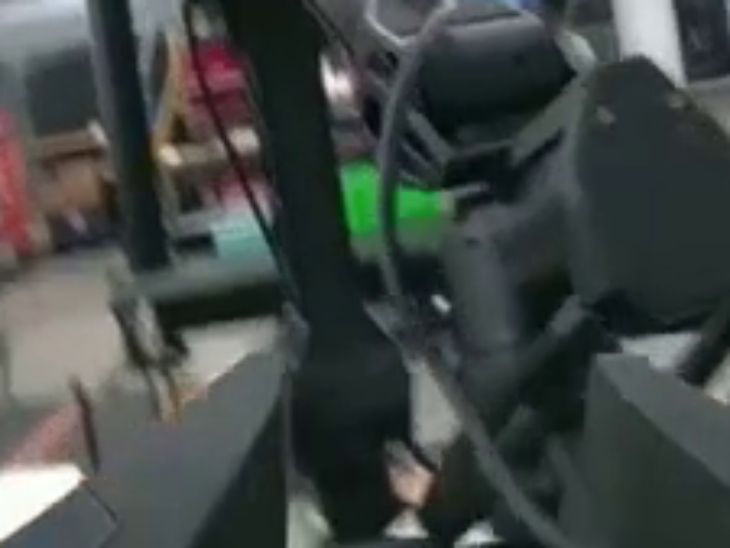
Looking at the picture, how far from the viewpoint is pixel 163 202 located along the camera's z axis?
1087 mm

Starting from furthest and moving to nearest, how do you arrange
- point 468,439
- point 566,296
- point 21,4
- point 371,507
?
point 21,4
point 371,507
point 468,439
point 566,296

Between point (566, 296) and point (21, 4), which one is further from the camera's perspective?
point (21, 4)

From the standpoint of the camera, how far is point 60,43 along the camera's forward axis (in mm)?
4496

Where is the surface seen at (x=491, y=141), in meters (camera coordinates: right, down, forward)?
(0.043, -0.045, 0.355)

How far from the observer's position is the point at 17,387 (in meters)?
3.514

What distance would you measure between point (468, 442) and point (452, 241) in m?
0.070

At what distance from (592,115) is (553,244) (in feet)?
0.129

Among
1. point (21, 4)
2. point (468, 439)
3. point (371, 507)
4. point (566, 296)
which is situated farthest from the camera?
point (21, 4)

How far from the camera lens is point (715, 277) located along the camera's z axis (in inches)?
11.39

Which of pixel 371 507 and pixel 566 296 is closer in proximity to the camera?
pixel 566 296

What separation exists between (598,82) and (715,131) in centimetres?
3.7

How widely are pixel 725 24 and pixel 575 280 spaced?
470.5cm

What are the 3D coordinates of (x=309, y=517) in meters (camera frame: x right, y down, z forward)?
(-0.036, 0.158, 0.695)

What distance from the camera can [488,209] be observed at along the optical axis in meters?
0.347

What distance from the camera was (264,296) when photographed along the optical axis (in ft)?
3.461

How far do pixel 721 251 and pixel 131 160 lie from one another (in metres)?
0.842

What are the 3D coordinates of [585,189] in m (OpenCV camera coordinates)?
(0.060, -0.023, 0.288)

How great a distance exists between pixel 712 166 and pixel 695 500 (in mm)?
233

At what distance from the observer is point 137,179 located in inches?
41.81

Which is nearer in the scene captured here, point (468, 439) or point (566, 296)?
point (566, 296)

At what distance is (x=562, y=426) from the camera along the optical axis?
0.347m

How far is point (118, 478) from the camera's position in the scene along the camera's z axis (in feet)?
0.254
